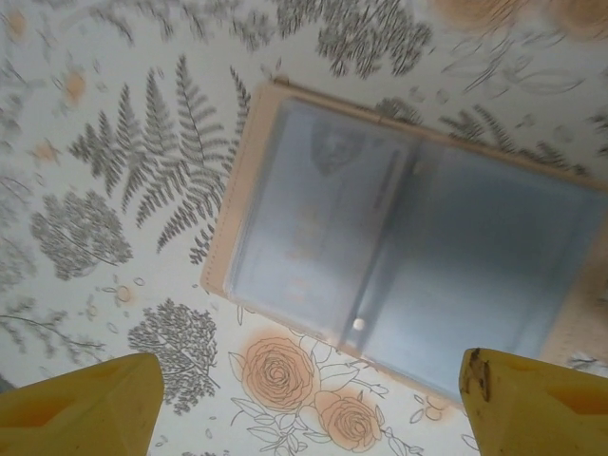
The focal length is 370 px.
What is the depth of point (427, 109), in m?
0.155
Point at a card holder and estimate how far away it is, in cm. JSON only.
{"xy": [404, 246], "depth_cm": 15.3}
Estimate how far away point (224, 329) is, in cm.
19.1
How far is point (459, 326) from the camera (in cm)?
14.7
